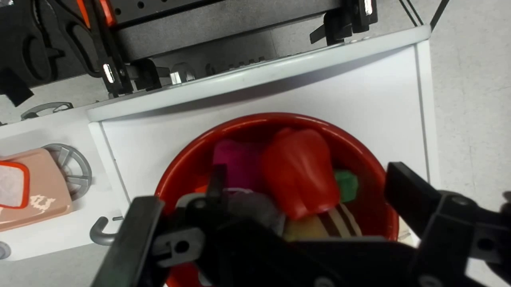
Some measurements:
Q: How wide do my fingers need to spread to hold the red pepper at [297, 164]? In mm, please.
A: 38
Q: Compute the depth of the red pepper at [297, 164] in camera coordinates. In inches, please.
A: 6.2
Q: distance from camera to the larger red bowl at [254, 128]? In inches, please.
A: 7.2
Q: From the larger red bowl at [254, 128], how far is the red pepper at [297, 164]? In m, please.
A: 0.040
